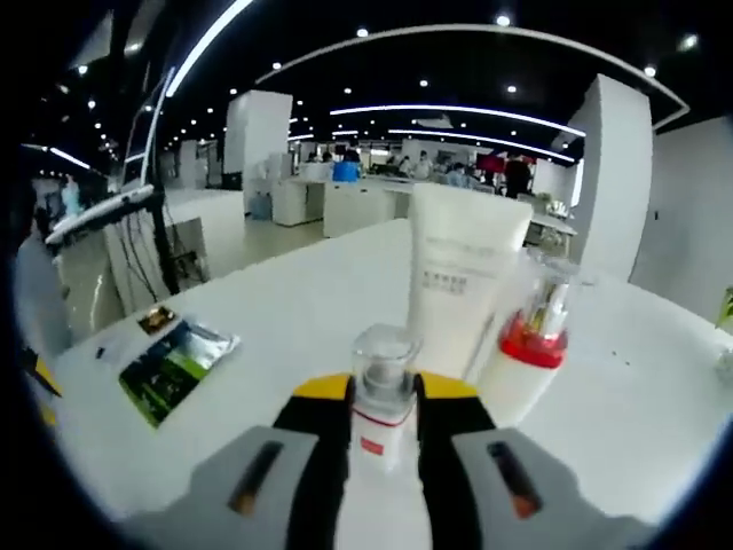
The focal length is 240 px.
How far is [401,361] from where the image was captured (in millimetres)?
94

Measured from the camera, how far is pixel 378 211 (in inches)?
106.15

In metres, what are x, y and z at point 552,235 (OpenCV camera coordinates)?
(2.154, -0.419, 2.470)

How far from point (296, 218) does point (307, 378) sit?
12.273ft

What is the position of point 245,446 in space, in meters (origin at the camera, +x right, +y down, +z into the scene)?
(-0.038, 0.049, 0.045)

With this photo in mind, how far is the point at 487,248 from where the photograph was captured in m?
0.105

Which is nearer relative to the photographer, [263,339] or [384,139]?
[263,339]

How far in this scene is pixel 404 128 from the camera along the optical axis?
5.006 metres

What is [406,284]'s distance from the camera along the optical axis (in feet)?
1.394

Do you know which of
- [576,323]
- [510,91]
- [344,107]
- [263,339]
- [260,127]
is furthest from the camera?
[344,107]

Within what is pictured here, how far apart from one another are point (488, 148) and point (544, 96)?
7.436 ft

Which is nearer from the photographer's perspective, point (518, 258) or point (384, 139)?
point (518, 258)

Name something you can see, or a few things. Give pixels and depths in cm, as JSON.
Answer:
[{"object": "small white pump bottle", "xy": [383, 395], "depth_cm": 9.7}, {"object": "red collar", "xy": [526, 361], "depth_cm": 9.4}, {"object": "tall flat white tube", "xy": [464, 281], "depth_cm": 11.2}]

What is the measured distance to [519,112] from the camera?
3265 millimetres

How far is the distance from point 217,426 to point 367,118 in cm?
627.4

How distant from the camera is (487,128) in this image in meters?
4.568

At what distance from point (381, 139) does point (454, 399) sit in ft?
19.782

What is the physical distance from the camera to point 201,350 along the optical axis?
20.8 centimetres
